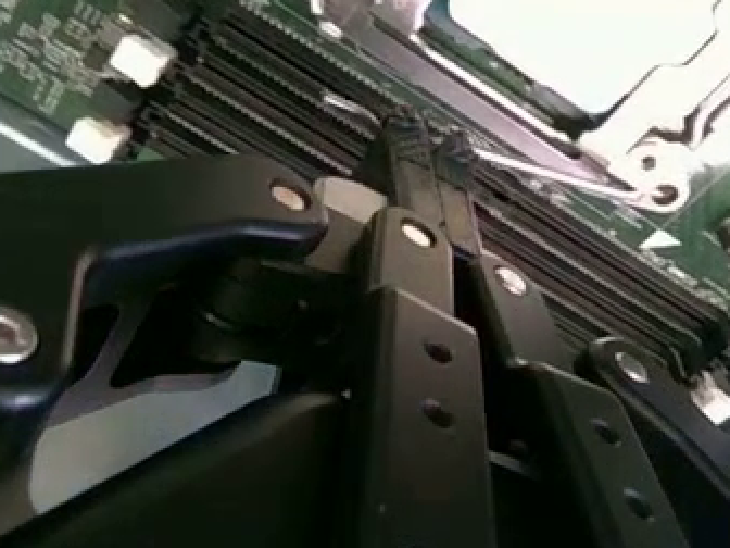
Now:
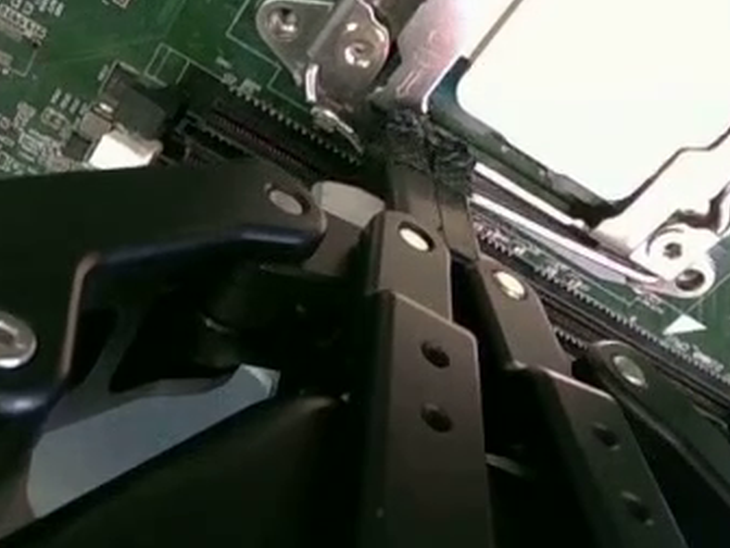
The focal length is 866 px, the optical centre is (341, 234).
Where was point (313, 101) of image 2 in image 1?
[318, 14]
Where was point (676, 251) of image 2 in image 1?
[652, 164]
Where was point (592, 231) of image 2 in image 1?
[573, 144]
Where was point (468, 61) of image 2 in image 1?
out of view
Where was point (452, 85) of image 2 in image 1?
out of view
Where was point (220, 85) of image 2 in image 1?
out of view
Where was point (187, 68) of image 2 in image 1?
out of view
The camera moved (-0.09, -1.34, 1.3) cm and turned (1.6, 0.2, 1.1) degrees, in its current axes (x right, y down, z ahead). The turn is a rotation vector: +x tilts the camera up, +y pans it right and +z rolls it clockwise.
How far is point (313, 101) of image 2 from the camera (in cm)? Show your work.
In image 1: (318, 14)
Lens distortion: small
With the camera's turn undone = (318, 14) rotated by (-1.6, -0.2, -1.1) degrees = (311, 40)
Shift in y = 40 − 101 = -61 px
Pixels from centre = 40 − 234 = -194 px
Depth = (focal length × move down − pixels from centre × move ahead) / shift = (866 × (-1.34) − (-194) × 1.3) / (-61) = (-1160.44 − (-252.2)) / (-61) = -908.24 / (-61) = 14.9 cm
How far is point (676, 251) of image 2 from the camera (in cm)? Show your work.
In image 1: (652, 164)
Lens distortion: small
With the camera's turn undone = (652, 164) rotated by (-1.6, -0.2, -1.1) degrees = (647, 182)
Shift in y = 182 − 251 = -69 px
Pixels from centre = 182 − 234 = -52 px
Depth = (focal length × move down − pixels from centre × move ahead) / shift = (866 × (-1.34) − (-52) × 1.3) / (-69) = (-1160.44 − (-67.6)) / (-69) = -1092.84 / (-69) = 15.8 cm
